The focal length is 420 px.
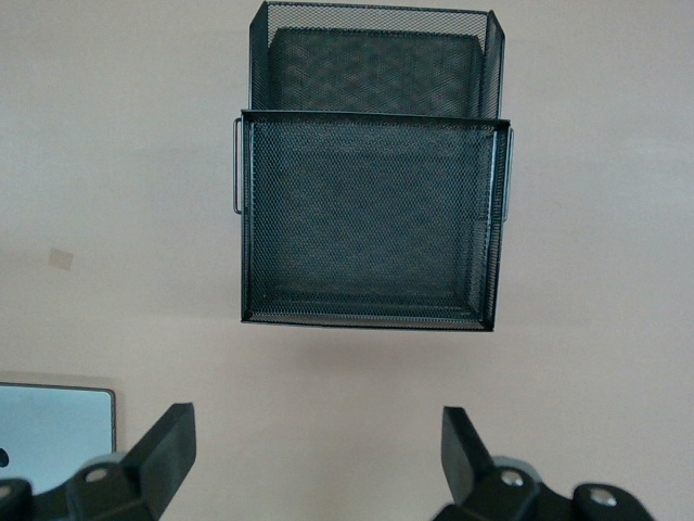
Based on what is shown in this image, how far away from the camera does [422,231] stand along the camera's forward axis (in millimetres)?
545

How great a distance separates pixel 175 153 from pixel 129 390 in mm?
328

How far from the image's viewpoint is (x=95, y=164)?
0.538 metres

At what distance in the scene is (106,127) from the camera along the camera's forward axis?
53.3 cm

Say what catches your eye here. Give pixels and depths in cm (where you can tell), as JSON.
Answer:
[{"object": "laptop", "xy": [54, 434], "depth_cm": 57.7}, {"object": "wire-mesh tray", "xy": [372, 228]}]

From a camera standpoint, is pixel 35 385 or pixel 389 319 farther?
pixel 35 385

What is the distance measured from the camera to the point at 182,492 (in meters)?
0.591

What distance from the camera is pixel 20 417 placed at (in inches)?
22.61

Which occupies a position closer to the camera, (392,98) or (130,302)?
(392,98)

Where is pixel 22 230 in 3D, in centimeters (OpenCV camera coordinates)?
(-43.3, -4.2, 54.9)

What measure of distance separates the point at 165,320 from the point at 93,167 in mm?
219

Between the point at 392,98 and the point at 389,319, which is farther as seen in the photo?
the point at 392,98

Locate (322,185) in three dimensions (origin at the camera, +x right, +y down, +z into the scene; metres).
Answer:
(-0.035, -0.099, 0.539)

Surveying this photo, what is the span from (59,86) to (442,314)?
1.806 ft

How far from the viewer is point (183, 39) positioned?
1.705ft

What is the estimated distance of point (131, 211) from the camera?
545mm

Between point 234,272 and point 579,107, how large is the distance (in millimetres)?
491

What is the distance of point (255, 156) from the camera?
16.16 inches
